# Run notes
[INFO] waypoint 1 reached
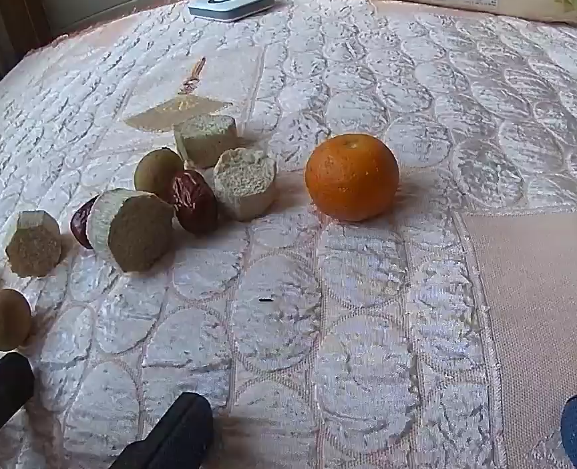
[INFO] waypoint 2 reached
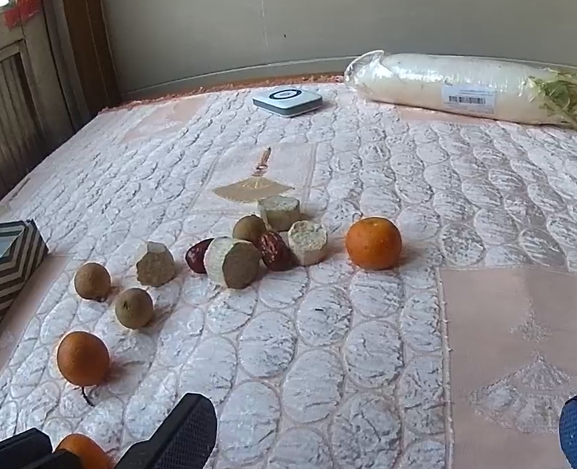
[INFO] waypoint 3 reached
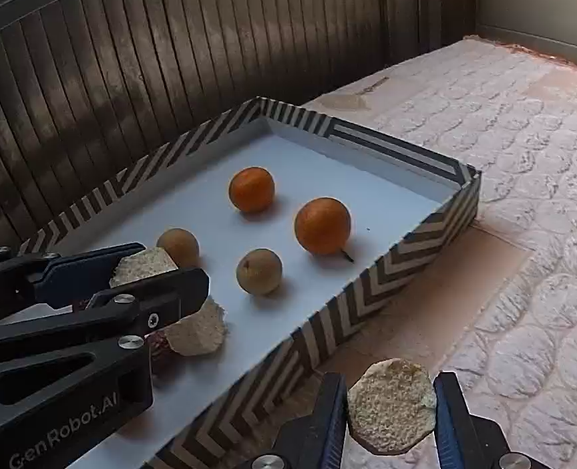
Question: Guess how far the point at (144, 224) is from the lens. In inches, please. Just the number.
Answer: 12.1

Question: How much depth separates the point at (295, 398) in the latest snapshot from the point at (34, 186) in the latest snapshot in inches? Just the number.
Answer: 7.5

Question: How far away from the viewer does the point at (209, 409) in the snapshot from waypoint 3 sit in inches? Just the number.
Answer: 5.5

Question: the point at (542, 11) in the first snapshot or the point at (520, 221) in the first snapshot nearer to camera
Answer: point at (520, 221) in the first snapshot

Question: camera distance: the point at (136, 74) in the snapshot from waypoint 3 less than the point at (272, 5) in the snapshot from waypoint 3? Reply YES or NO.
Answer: YES

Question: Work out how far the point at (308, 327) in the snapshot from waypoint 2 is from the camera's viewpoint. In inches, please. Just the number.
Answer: 8.7

